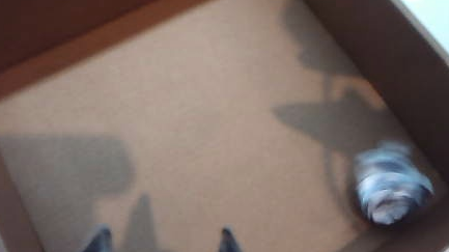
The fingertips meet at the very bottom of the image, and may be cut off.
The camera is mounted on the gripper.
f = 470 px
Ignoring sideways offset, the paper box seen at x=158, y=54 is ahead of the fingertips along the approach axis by 17 cm.
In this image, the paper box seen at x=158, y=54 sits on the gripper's left.
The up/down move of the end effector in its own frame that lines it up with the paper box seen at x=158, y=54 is 5 cm down.
